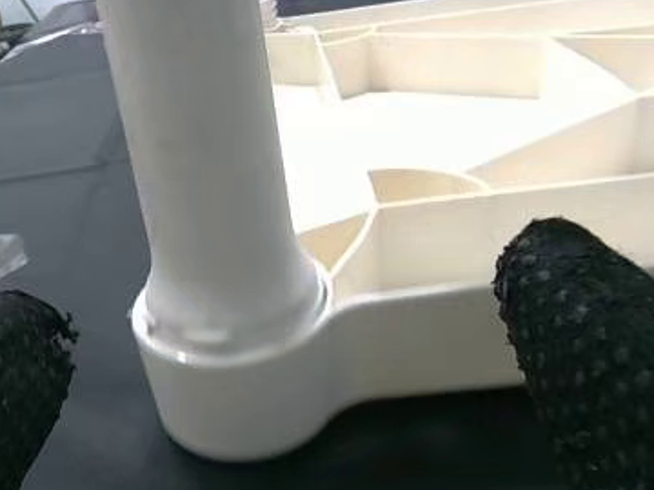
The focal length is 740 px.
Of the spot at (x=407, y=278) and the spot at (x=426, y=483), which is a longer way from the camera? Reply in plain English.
The spot at (x=407, y=278) is the more distant one.
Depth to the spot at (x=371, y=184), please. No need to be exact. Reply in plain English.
It's roughly 25cm from the lens.
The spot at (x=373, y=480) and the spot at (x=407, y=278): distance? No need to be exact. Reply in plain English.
Close to 6cm.
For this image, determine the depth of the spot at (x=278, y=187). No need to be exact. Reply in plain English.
Roughly 17cm from the viewpoint.
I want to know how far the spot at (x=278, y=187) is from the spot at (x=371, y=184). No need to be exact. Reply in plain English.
My estimate is 8cm.
